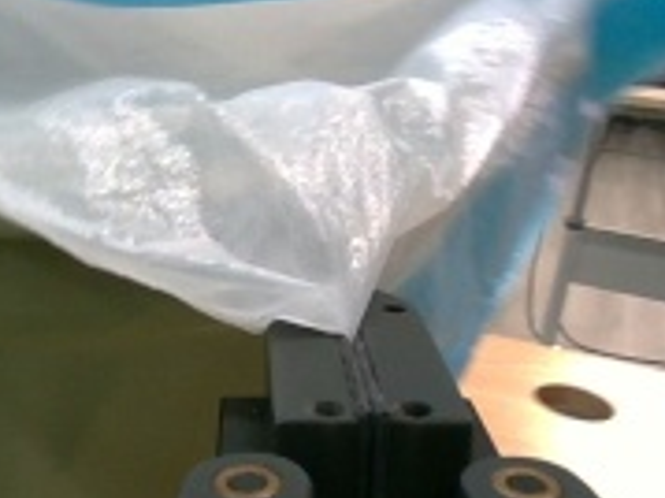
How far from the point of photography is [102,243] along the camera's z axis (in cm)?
9.2

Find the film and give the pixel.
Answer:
(224, 180)

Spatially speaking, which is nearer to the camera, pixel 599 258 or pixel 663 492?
pixel 663 492

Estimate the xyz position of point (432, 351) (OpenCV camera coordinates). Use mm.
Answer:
(11, 12, 95)

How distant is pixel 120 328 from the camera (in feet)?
0.421

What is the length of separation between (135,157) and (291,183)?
20 millimetres

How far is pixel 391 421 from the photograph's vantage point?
7.8 cm

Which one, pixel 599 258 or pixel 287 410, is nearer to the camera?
pixel 287 410

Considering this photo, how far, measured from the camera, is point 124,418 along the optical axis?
14.1cm

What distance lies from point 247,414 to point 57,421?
0.063 meters

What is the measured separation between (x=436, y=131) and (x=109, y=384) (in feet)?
0.222

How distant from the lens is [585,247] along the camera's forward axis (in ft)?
6.335

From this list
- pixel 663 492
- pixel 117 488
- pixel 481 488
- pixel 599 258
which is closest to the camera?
pixel 481 488

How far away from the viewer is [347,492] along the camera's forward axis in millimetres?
78

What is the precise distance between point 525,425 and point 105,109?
414mm

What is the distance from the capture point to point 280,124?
112 mm

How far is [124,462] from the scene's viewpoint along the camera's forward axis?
14.8 centimetres

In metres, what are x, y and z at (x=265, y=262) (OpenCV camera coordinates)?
(-0.009, 0.002, 0.103)
